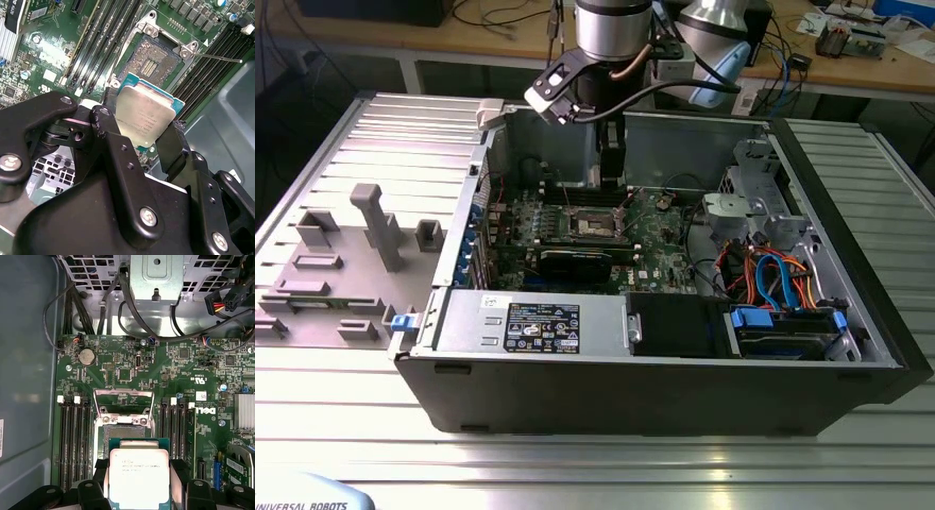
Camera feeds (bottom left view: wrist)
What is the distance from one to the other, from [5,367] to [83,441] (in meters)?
0.137

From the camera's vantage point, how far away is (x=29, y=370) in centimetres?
20.5

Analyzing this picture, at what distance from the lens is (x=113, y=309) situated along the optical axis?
28.8 centimetres

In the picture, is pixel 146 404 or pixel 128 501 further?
pixel 146 404

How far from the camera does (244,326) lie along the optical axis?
0.270m

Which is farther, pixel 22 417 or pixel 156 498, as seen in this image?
pixel 22 417

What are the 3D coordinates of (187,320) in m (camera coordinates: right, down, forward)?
(0.081, -0.084, 0.283)

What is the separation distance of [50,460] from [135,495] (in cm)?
15.9

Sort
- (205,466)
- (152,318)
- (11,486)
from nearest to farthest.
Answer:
(11,486)
(205,466)
(152,318)

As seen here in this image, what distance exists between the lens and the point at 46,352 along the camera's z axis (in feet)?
0.807

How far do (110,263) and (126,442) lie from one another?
18.5 centimetres

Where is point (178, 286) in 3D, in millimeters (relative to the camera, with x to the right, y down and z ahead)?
(46, -87, 190)

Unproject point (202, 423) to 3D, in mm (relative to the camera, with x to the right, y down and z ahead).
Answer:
(93, 51, 260)

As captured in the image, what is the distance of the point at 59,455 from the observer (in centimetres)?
25.8

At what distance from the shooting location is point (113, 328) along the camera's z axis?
286 millimetres

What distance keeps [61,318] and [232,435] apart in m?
0.270

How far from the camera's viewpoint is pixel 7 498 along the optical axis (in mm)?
177

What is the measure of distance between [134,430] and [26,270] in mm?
202

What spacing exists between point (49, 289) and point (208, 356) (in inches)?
8.25

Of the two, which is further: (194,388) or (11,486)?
(194,388)

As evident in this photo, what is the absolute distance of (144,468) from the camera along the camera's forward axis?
0.144 meters

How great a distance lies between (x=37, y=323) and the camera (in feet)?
0.722

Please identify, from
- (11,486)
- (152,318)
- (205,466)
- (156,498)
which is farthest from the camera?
(152,318)
